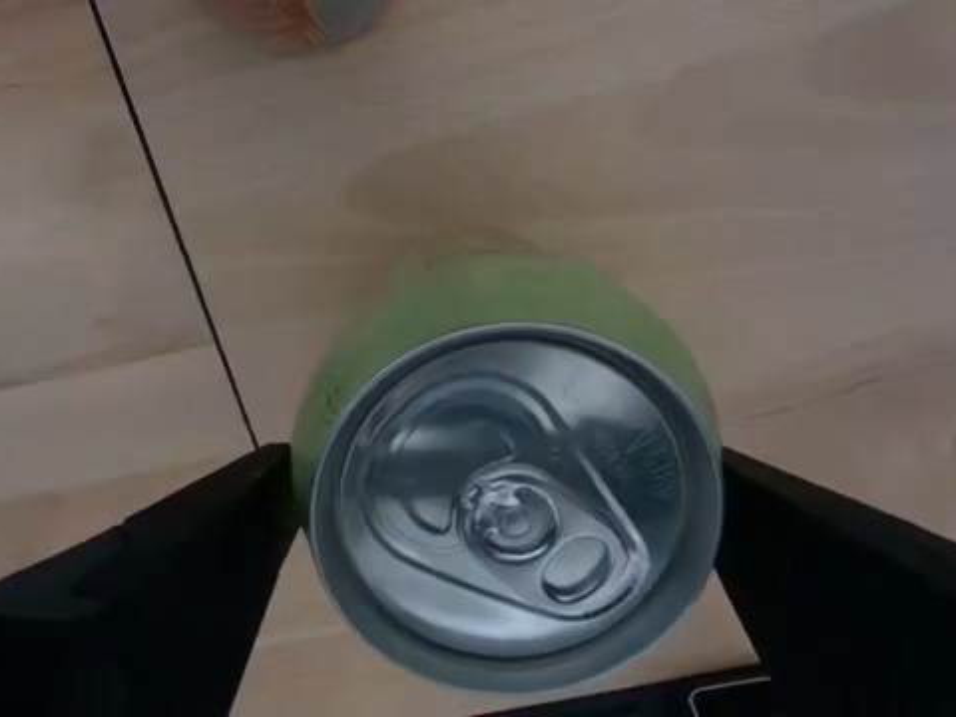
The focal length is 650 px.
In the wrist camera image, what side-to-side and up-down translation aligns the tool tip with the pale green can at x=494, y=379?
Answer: 0.3 cm to the left and 2.4 cm up
